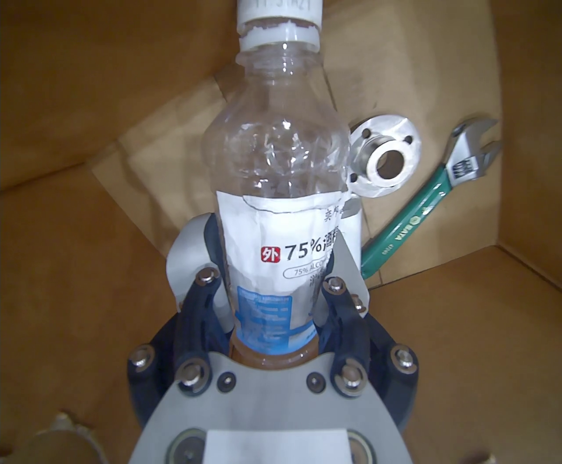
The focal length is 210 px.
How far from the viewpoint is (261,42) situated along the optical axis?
0.073 metres

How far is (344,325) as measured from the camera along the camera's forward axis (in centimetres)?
7.6

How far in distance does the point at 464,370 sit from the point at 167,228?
0.245 metres

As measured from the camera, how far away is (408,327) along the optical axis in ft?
0.556

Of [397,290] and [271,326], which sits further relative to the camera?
[397,290]

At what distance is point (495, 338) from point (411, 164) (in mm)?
138

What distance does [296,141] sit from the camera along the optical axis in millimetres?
75

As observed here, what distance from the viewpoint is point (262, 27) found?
0.230ft

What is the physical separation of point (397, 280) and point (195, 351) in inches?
8.12

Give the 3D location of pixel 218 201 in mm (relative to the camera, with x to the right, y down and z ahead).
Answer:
(-23, -14, 91)

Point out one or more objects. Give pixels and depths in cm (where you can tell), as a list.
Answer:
- bottle [282,175]: 7.6 cm
- box [88,109]
- green wrench [417,220]: 16.9 cm
- metal ring [384,160]

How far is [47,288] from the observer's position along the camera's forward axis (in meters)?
0.104

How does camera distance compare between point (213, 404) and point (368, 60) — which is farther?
point (368, 60)

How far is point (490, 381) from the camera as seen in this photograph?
0.389ft

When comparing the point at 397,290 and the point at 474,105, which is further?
the point at 397,290

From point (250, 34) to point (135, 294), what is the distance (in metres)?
0.172

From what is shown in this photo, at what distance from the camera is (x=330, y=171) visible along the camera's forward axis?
83 millimetres

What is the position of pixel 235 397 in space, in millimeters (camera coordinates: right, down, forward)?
(-10, 44, 54)
